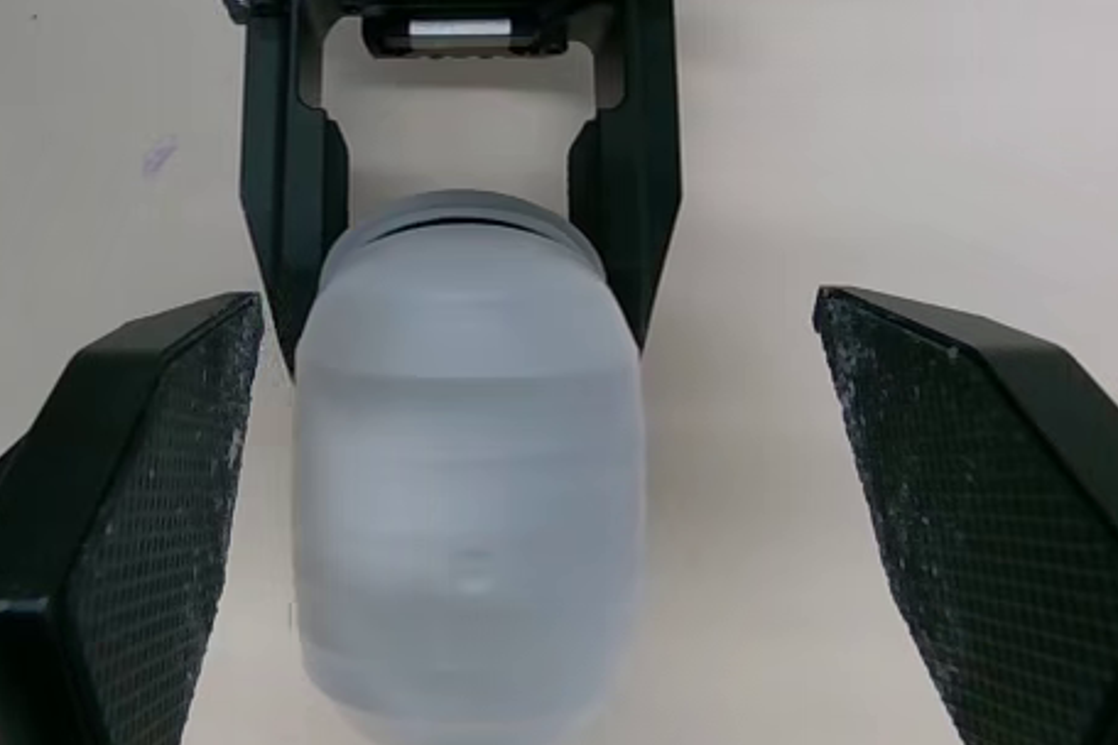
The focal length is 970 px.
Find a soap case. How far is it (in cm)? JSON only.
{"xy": [469, 520], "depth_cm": 11.0}
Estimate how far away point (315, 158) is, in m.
0.160
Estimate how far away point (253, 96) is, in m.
0.160
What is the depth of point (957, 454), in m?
0.077
